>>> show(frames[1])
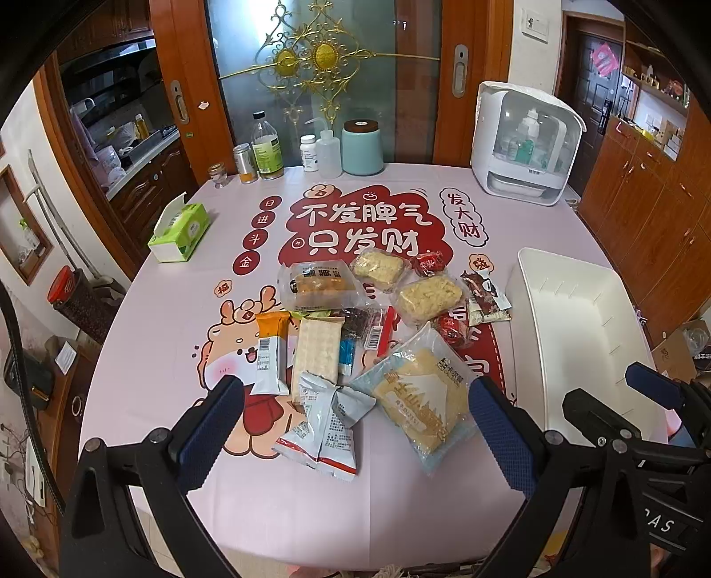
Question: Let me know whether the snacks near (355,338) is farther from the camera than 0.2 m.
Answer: yes

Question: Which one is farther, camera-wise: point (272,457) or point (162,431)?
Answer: Point (272,457), it's more distant.

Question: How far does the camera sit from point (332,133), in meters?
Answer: That's 0.582 m.

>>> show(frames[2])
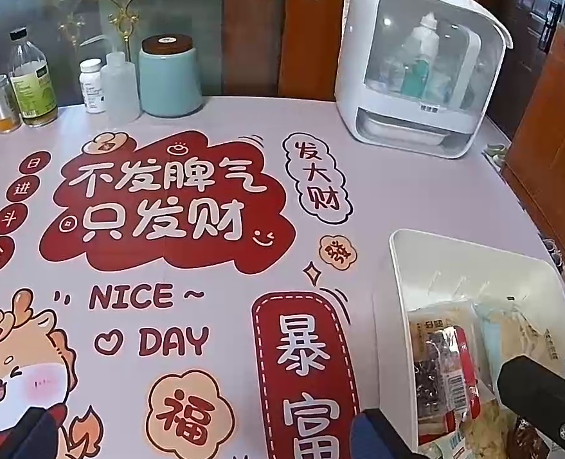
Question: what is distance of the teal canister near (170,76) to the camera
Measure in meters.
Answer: The depth is 0.616 m.

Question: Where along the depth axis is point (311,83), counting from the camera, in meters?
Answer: Its depth is about 0.785 m.

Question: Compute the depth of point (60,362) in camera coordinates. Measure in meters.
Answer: That's 0.330 m.

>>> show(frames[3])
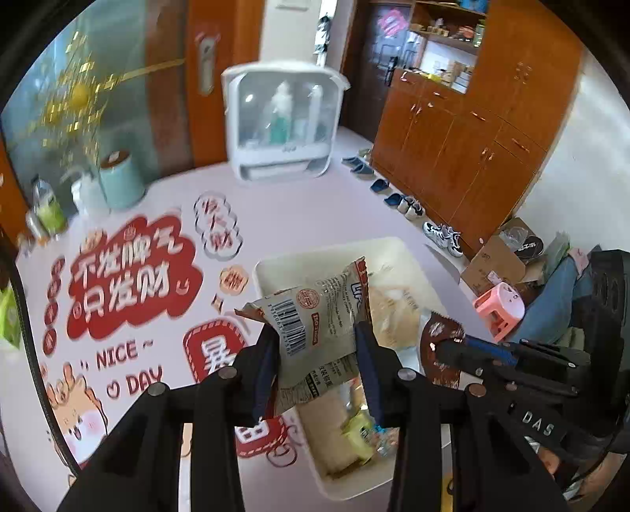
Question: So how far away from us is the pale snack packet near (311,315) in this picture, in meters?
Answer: Somewhere near 0.112 m.

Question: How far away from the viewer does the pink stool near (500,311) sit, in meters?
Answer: The depth is 1.038 m.

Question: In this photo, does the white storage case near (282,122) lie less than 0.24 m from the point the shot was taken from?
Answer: no

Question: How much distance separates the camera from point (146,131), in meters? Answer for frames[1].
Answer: About 1.094 m from the camera.

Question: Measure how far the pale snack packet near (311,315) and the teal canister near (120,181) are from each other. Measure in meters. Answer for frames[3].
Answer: Roughly 0.599 m.

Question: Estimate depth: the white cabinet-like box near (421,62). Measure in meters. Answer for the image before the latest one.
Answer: Maybe 0.603 m.

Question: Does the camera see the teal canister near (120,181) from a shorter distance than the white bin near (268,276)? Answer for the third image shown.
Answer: no

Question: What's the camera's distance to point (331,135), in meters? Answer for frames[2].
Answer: Roughly 0.691 m.

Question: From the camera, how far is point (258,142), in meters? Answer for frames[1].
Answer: Roughly 0.603 m from the viewpoint.

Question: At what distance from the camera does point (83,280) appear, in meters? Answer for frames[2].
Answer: About 0.405 m.

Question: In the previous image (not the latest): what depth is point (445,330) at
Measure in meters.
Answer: Estimated at 0.346 m.

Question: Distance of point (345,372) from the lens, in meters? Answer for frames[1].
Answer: 0.351 m, roughly.

